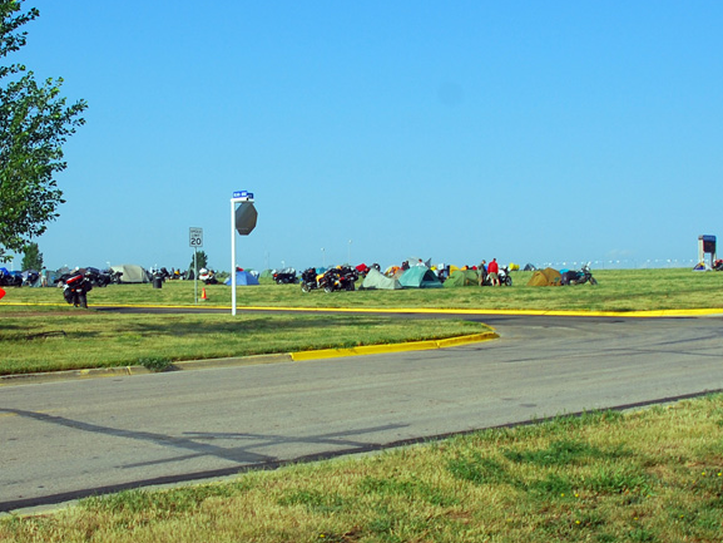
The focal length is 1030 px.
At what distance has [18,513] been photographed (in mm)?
6372

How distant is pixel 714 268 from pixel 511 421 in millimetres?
72004

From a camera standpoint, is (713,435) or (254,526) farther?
(713,435)

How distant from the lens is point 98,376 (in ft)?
50.6

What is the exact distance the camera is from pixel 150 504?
6.40 meters

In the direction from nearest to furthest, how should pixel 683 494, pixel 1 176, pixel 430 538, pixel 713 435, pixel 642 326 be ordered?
1. pixel 430 538
2. pixel 683 494
3. pixel 713 435
4. pixel 1 176
5. pixel 642 326

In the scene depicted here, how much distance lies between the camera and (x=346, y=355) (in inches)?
757

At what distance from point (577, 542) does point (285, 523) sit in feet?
5.26

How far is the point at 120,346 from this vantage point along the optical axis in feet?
63.4

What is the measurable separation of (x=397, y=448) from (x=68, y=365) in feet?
28.2

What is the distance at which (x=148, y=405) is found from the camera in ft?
39.0

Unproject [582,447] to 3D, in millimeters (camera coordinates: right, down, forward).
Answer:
(1724, 1397, 8437)

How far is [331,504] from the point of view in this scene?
6424 mm

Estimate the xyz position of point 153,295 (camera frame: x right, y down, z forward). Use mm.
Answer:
(-10216, 1172, 49875)

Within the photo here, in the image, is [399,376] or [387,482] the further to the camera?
[399,376]

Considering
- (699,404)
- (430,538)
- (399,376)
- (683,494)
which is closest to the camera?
(430,538)

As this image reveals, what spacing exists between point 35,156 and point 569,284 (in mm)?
42464

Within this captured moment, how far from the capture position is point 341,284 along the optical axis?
188 feet

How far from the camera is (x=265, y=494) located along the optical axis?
22.0ft

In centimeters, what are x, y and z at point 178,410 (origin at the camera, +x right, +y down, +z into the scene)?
(-206, 157, 1146)

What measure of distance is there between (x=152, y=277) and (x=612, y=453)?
62764 mm

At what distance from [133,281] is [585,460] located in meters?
66.7

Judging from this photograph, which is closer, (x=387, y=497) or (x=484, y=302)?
(x=387, y=497)
